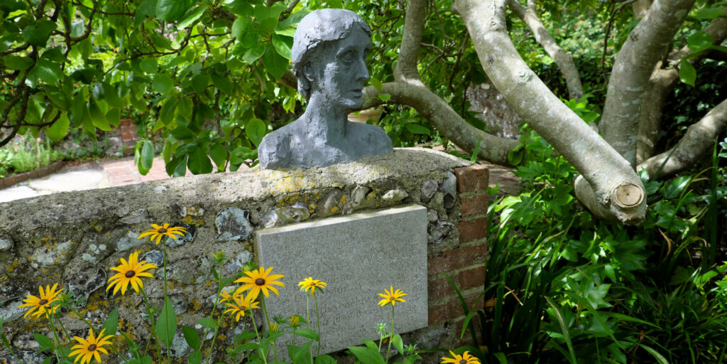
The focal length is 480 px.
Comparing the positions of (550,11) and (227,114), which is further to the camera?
(227,114)

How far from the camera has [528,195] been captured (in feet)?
8.43

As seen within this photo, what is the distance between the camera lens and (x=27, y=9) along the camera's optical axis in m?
2.14

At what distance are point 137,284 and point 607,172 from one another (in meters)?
1.79

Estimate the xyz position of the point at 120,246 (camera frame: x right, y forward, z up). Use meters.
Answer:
(-0.74, 1.45, -0.20)

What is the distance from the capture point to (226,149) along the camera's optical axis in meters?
2.34

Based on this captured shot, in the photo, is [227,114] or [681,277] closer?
[681,277]

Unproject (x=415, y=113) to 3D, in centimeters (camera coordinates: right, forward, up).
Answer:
(39, 354, 51)

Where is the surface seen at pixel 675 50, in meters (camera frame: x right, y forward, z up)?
(2.74, 4.18, 1.16)

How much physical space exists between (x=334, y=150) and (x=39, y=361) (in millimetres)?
1128

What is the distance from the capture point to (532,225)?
277 cm

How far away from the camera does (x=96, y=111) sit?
2170 mm

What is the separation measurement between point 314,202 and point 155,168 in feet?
21.5

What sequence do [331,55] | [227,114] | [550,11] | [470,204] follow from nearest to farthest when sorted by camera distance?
[331,55], [470,204], [550,11], [227,114]

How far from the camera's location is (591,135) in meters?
2.00

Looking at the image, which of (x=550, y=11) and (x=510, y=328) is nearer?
(x=510, y=328)

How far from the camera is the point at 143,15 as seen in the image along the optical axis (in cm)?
212

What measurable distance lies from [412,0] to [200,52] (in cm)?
161

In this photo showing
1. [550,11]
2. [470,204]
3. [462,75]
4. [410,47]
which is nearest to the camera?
[470,204]

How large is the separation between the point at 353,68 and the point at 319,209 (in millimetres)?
507

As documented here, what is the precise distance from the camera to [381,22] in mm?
4078

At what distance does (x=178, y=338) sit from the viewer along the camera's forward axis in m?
1.57

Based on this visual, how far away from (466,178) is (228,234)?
932 mm
